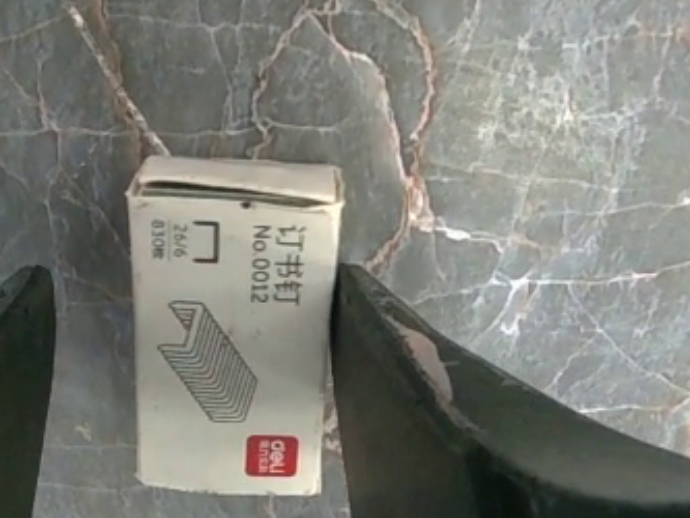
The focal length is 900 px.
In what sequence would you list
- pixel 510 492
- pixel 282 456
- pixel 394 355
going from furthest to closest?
1. pixel 282 456
2. pixel 394 355
3. pixel 510 492

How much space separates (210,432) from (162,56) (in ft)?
0.200

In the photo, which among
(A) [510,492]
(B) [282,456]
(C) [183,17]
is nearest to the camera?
(A) [510,492]

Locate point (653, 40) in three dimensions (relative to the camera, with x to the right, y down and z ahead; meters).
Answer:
(0.045, -0.033, 0.138)

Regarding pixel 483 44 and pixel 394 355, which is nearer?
pixel 394 355

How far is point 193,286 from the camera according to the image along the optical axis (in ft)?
0.441

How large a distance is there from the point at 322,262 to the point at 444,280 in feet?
0.097

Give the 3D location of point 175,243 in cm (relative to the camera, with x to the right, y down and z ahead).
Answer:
(-2.5, -0.2, 13.1)

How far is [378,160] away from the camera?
0.144m

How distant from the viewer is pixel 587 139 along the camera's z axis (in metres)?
0.145

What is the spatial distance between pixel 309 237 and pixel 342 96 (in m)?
0.023

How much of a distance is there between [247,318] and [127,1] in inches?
2.02

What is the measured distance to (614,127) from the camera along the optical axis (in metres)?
0.144

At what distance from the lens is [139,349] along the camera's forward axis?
13.9 cm

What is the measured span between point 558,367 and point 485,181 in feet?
0.127

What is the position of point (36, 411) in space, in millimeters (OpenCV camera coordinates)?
(-43, 21, 121)

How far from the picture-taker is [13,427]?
106 millimetres

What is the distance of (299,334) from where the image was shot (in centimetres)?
14.0

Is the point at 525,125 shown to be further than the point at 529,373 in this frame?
No

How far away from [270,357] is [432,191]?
3.7cm

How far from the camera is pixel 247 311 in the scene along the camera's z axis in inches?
5.41

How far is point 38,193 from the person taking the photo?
14.2 centimetres
